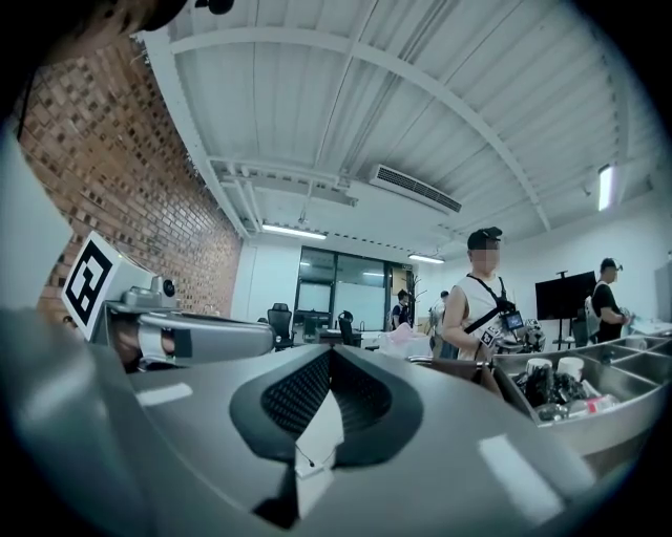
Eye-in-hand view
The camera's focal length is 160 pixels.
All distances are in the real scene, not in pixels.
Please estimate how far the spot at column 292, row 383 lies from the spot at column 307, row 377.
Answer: 0.012 meters
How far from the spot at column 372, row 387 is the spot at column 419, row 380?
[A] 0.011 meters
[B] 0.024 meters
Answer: [B]
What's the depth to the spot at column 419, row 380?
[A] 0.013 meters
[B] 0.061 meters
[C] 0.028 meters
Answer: [B]
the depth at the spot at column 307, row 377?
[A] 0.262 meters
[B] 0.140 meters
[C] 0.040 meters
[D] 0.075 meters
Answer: [D]
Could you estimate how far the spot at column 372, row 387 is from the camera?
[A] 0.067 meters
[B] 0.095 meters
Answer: [A]
